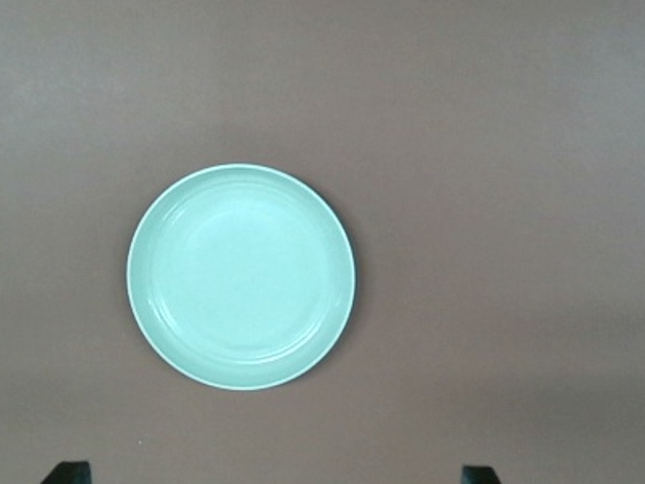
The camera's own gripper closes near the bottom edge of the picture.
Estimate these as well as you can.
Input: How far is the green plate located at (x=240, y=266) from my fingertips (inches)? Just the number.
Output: 16.1
